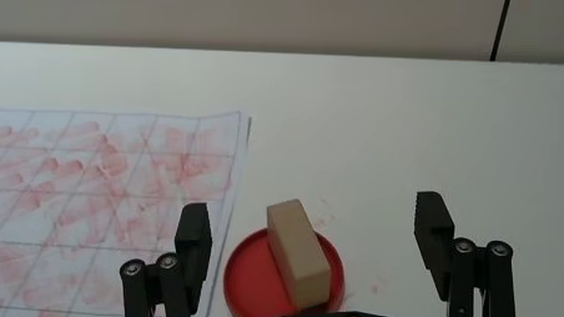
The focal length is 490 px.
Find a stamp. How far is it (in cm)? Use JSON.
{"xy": [295, 252], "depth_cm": 24.3}
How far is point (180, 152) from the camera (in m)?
0.345
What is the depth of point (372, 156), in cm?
35.0
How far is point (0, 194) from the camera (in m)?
0.315
